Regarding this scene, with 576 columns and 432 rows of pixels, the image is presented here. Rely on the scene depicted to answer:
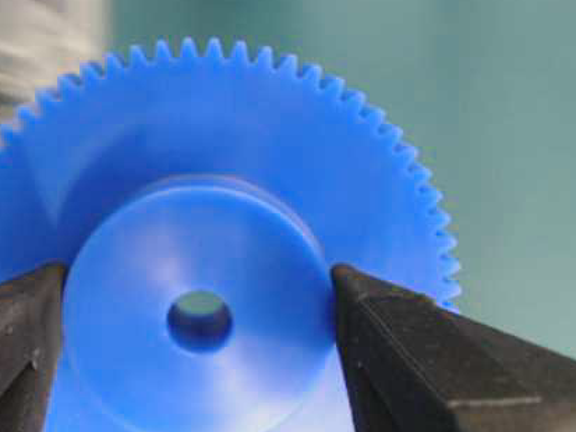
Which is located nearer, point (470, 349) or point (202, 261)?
point (470, 349)

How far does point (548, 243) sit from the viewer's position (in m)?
0.284

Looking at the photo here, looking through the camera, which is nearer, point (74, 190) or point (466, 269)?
point (74, 190)

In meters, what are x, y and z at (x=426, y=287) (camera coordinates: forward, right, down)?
(0.170, 0.026, 0.014)

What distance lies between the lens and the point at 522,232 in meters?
0.283

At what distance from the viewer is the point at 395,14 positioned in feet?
0.927

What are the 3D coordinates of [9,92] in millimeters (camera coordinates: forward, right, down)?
(275, -87, -39)

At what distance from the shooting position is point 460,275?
0.916 feet

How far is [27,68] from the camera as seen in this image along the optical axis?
10.86 inches

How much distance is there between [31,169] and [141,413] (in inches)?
1.91

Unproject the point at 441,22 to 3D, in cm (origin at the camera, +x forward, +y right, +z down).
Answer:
(28.4, 4.8, -6.0)

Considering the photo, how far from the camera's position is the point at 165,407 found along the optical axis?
156mm

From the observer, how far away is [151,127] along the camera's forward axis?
0.526ft

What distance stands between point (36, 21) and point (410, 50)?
0.118 metres

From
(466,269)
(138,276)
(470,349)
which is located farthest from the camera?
(466,269)

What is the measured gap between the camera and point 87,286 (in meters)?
0.152

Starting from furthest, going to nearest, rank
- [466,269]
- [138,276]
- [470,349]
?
[466,269], [138,276], [470,349]

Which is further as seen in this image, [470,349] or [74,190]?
[74,190]

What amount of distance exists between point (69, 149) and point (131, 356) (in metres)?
0.039

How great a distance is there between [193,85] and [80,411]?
0.209 feet

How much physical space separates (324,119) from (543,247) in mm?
143

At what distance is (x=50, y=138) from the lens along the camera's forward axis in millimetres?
159
